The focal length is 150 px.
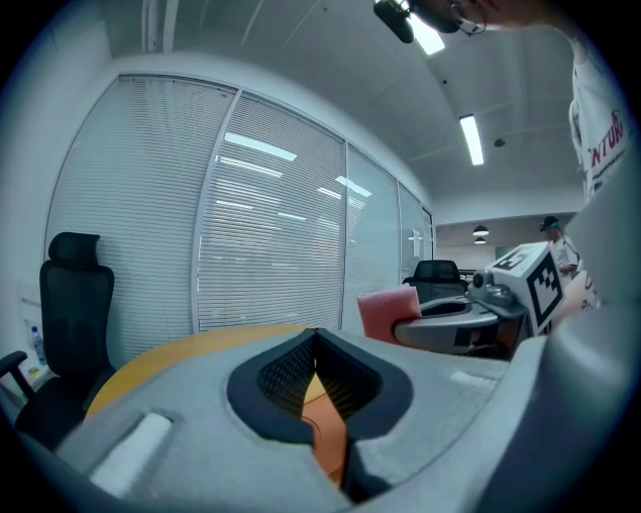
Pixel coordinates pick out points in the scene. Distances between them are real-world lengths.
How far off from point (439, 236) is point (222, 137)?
4929 millimetres

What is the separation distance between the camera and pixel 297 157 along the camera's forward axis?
3.518ft

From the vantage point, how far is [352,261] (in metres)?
1.407

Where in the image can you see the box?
(331, 427)

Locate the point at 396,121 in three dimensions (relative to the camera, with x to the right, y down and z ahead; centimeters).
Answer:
(134.4, -237.7, 199.3)

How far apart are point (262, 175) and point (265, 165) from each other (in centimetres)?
8.7

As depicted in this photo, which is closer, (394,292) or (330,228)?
(394,292)

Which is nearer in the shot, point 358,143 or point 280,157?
point 280,157

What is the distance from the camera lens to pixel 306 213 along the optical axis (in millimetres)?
1121

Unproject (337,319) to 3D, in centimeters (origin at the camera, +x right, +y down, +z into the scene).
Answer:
(15.3, 56.2, 129.3)

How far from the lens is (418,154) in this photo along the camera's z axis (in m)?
2.553

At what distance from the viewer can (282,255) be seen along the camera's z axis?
100.3 centimetres

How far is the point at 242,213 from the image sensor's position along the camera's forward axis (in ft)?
2.785

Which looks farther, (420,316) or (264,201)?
(264,201)

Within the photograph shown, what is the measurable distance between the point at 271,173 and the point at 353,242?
0.924m

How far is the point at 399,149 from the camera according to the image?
228.7cm

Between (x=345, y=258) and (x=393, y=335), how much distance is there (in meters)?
1.226

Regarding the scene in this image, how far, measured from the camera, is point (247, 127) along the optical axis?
0.830 metres

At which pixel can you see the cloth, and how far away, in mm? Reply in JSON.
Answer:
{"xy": [387, 311], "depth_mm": 141}
